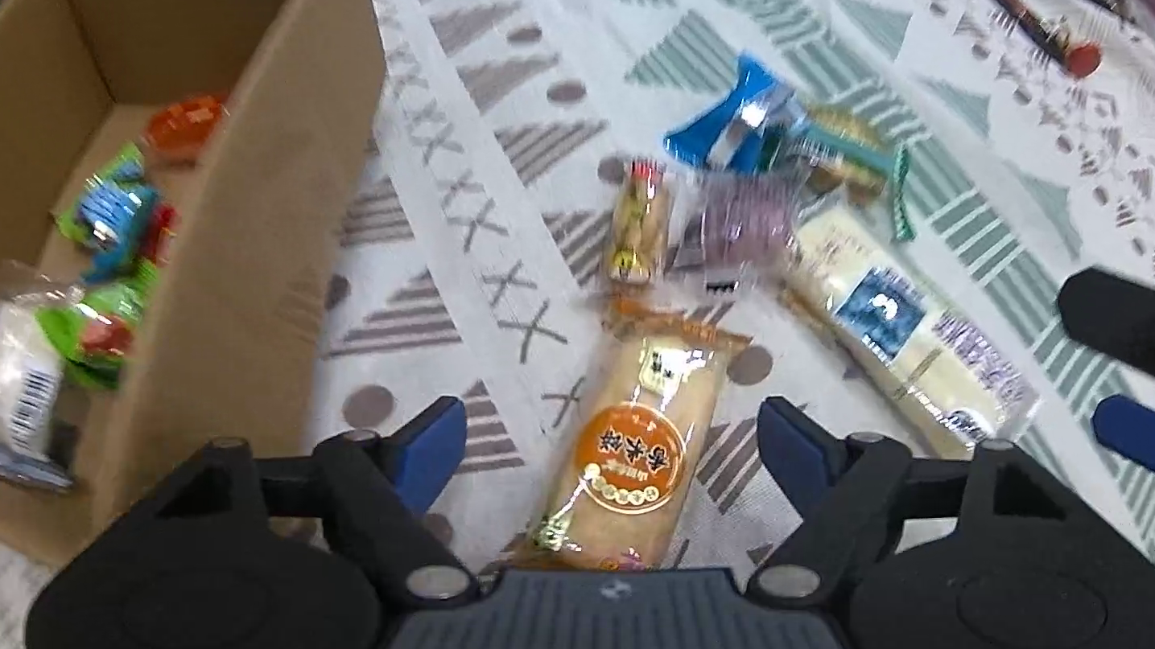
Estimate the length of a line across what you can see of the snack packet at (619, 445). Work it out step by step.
Real size ≈ 3.5 cm
Edges: (579, 430), (693, 474)
Apparent size = √((693 − 579)² + (474 − 430)²) = 122 px
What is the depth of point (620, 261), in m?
0.201
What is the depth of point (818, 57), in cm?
30.9
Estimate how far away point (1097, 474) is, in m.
0.193
